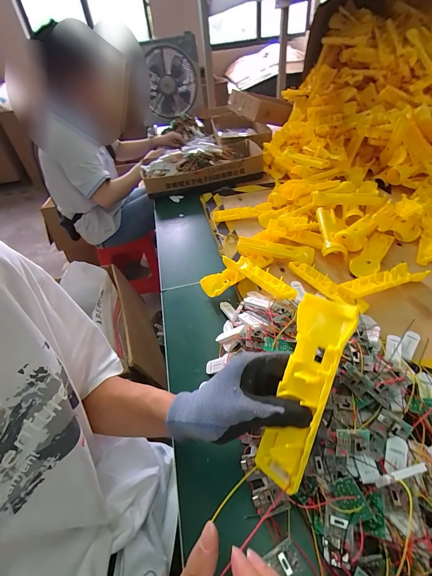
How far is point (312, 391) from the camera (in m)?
0.231
